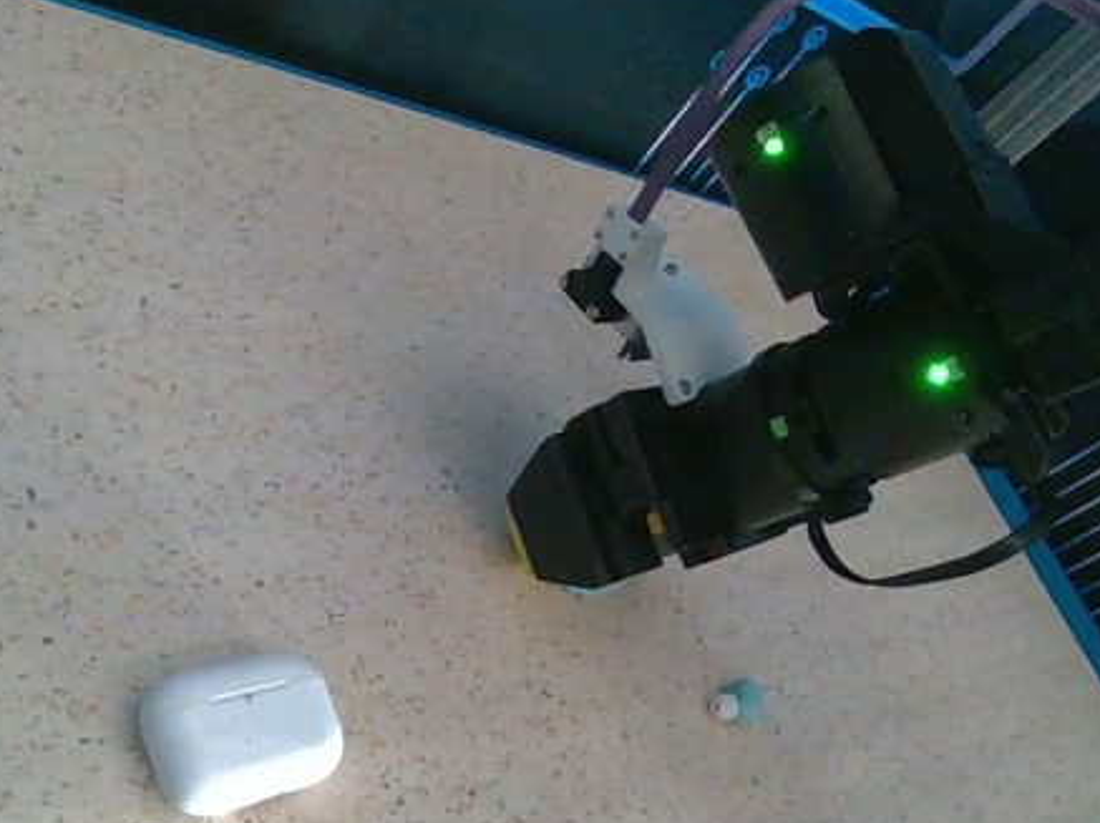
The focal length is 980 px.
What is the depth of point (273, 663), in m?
0.309
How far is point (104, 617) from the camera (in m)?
0.308
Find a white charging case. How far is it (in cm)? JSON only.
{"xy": [240, 733], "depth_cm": 29.0}
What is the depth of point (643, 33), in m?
0.611
